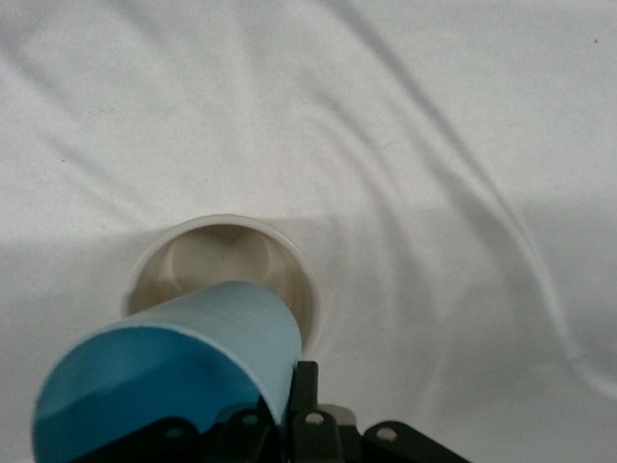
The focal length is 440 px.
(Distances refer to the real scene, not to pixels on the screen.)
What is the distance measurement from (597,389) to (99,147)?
0.418m

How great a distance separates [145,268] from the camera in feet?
0.915

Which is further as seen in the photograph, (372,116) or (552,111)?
(552,111)

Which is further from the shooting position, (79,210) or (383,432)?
(79,210)

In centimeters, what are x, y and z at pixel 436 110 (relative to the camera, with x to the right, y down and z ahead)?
(9.2, -8.6, 30.9)

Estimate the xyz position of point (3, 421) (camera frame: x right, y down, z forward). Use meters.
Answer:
(-0.188, 0.118, 0.272)

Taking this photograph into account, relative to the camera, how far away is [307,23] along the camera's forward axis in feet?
0.947

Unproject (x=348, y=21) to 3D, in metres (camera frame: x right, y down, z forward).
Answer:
(0.027, -0.142, 0.293)

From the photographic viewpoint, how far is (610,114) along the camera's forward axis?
0.334 meters

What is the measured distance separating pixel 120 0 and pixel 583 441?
47.3cm

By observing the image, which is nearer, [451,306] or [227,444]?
[227,444]

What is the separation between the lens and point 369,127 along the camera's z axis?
30.1cm

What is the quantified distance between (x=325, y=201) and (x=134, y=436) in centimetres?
21.0

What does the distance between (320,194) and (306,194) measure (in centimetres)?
1.0

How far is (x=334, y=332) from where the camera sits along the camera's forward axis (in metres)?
0.306

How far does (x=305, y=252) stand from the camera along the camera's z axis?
29.9 centimetres

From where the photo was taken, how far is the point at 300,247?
29.8cm

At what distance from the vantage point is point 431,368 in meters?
0.322

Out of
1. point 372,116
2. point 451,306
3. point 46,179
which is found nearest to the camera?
point 46,179

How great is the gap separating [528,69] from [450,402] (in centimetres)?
25.8

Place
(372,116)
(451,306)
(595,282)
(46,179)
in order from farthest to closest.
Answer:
(595,282) → (451,306) → (372,116) → (46,179)

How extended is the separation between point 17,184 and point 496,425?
0.376 metres

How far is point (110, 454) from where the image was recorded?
10.2 centimetres
